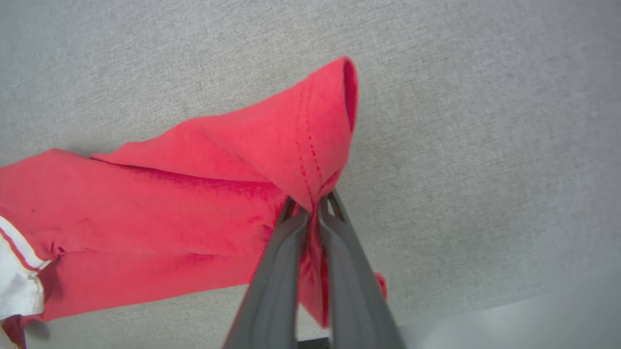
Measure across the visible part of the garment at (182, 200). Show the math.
Actual size ≈ 12.6 cm
Endpoints: (161, 134), (210, 288)
Apparent size = √((210 − 161)² + (288 − 134)²) = 162 px
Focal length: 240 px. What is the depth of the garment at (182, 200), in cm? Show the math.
Distance from the camera = focal length × actual size / apparent size = 240 × 12.6 / 162 = 18.7 cm
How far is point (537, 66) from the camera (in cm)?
15.4
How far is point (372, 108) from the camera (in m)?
0.168
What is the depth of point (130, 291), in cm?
19.4
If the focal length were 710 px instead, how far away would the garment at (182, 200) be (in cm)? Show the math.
Distance from the camera = focal length × actual size / apparent size = 710 × 12.6 / 162 = 55.2 cm
